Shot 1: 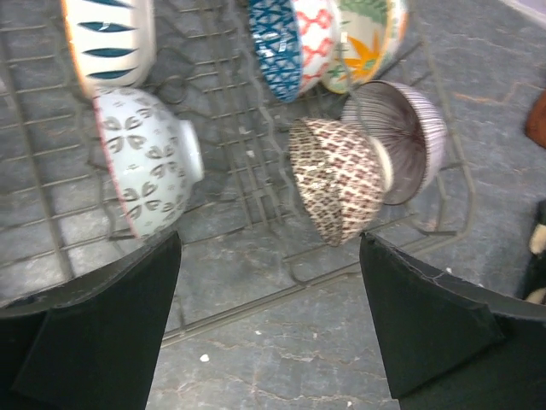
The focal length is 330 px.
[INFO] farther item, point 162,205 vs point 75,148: Point 75,148.
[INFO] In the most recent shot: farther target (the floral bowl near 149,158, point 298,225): Point 298,225.
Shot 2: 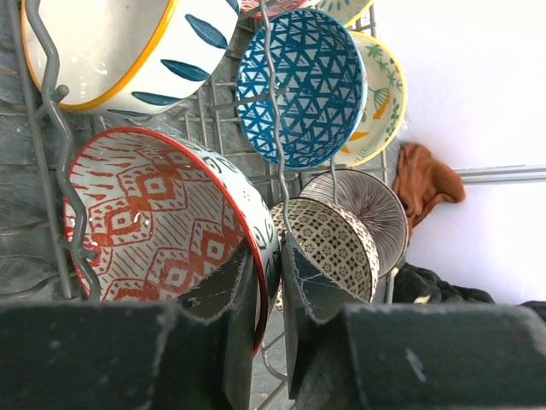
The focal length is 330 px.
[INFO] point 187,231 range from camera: 178 millimetres.
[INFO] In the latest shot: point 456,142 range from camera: 745 millimetres.
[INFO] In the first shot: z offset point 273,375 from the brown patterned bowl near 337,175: 91 millimetres.
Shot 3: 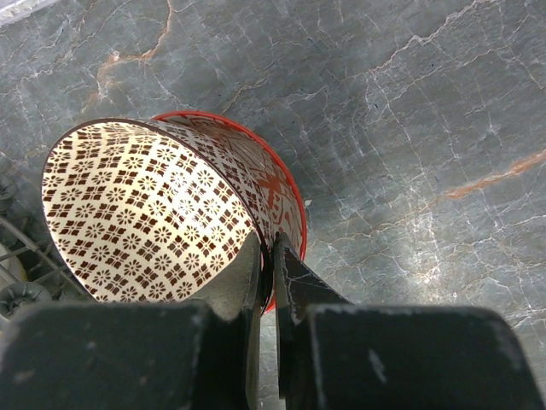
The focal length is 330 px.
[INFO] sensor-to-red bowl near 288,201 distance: 156 millimetres.
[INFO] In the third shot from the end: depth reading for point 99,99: 203 millimetres.
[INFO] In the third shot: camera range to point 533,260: 186 millimetres.
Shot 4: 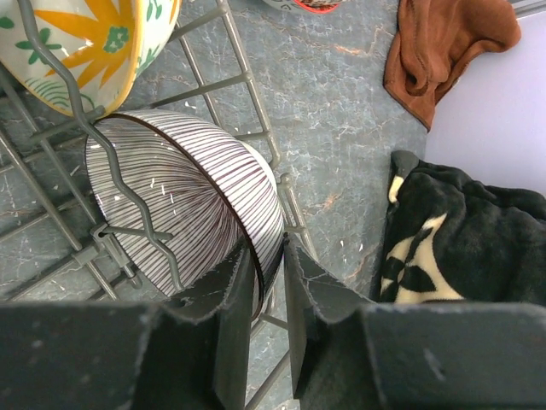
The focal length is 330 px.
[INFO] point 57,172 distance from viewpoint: 180 millimetres.
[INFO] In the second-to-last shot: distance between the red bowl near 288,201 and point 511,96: 127 millimetres.
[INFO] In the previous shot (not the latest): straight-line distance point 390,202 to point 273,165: 83 millimetres.
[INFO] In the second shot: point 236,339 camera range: 65 millimetres.
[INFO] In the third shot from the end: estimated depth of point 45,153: 173 millimetres.
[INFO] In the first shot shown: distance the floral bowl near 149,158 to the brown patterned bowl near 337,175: 125 millimetres.
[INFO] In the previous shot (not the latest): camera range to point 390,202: 199 millimetres.
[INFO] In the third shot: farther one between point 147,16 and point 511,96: Point 147,16.
